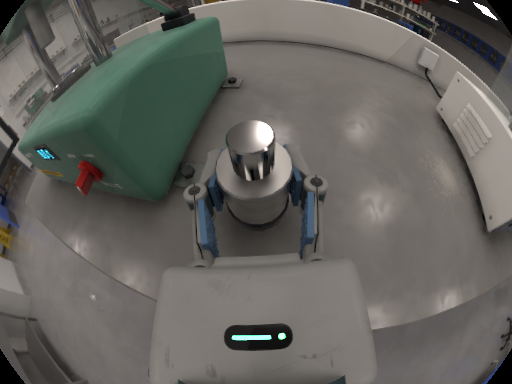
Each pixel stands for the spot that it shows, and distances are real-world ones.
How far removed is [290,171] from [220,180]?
4.1cm

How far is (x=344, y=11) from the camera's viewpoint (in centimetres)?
27.5

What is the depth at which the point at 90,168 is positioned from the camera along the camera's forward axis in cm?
11.3

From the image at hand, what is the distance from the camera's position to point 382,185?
17.4 centimetres

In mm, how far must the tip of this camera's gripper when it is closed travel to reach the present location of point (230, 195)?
43

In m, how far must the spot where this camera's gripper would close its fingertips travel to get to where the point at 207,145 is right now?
0.107

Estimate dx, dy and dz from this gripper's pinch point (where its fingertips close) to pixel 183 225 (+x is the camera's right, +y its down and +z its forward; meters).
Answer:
(-0.071, 0.051, 0.032)

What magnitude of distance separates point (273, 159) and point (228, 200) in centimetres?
3.9

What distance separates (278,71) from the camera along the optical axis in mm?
303

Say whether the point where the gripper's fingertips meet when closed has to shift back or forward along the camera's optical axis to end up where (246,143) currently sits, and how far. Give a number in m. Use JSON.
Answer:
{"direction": "back", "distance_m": 0.052}

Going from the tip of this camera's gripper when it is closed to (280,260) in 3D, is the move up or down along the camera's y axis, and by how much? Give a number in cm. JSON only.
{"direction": "down", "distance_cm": 4.2}

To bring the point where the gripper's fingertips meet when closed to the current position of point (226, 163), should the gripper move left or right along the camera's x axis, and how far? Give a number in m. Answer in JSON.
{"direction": "left", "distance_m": 0.017}

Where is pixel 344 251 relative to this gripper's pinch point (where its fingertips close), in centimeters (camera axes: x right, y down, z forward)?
(8.2, 7.2, 1.1)

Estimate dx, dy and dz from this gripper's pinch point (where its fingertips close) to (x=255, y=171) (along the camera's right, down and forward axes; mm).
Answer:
(0, 7, -43)

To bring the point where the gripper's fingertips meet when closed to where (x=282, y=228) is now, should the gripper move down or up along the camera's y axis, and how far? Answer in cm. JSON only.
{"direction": "down", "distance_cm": 5.1}

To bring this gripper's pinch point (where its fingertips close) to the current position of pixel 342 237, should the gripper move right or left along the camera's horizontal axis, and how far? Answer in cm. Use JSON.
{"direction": "right", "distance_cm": 8.2}

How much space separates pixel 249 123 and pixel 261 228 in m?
0.080

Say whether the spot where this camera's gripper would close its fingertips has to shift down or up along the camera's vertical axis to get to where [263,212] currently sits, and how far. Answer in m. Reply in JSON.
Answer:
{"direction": "down", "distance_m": 0.031}

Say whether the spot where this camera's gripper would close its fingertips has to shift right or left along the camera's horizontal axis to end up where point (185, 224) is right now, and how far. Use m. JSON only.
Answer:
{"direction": "left", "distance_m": 0.069}

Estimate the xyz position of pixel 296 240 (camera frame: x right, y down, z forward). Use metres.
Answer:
(0.036, 0.043, 0.155)
